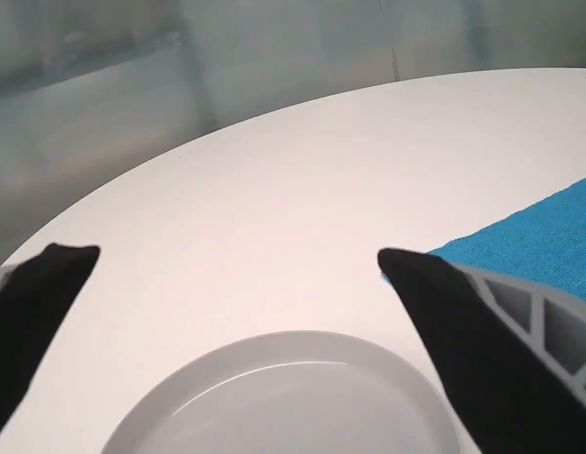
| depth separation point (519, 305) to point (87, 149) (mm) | 837 |
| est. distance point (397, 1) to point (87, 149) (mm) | 784 |
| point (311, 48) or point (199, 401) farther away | point (311, 48) |
